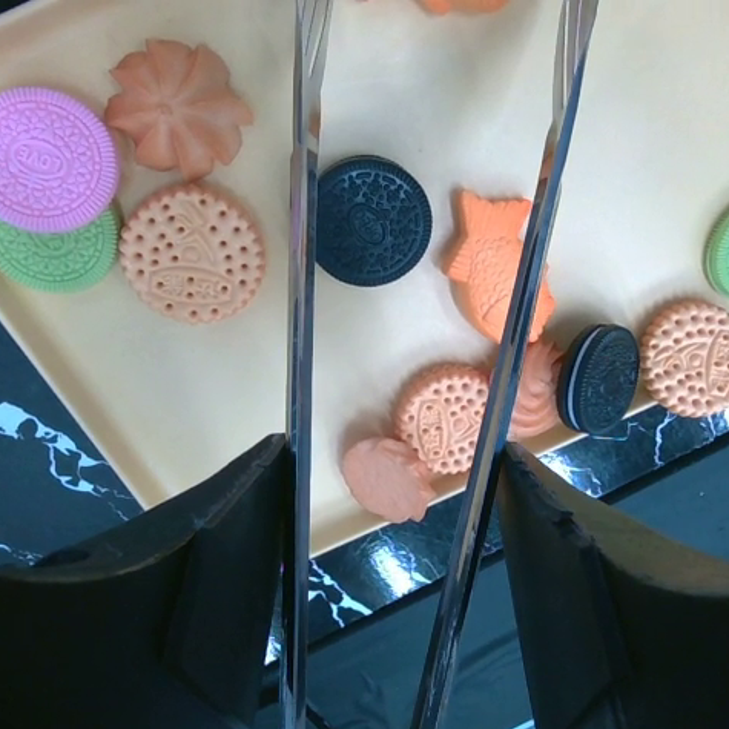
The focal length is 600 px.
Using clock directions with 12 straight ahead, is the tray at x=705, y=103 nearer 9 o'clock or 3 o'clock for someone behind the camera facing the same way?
3 o'clock

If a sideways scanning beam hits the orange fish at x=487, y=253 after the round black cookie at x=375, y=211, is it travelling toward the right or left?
right

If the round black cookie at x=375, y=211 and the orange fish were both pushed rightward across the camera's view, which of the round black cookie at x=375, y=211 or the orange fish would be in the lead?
the orange fish

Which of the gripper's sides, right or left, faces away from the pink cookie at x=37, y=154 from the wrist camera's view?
right

